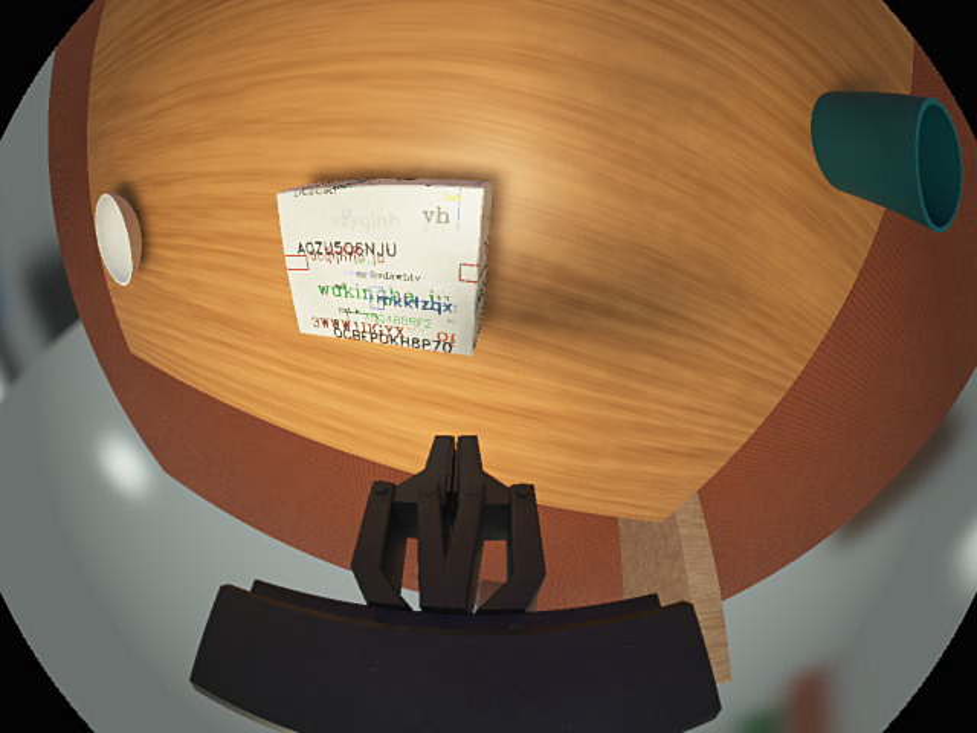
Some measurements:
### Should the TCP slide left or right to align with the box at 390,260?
left

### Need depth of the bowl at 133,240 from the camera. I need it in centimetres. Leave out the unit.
15.9

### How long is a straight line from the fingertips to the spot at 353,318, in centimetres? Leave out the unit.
9.6

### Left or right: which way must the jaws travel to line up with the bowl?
left

